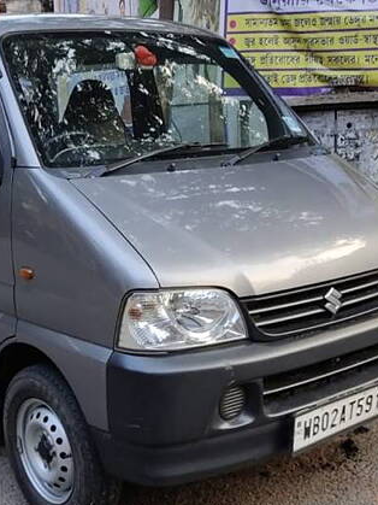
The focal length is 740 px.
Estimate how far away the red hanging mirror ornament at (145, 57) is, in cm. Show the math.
Opposite edges: (134, 56), (156, 56)
Actual size ~ 11.0 cm
Apparent size = 156 - 134 = 22 px
Distance = focal length * actual size / apparent size = 740 * 11.0 / 22 = 370.0 cm
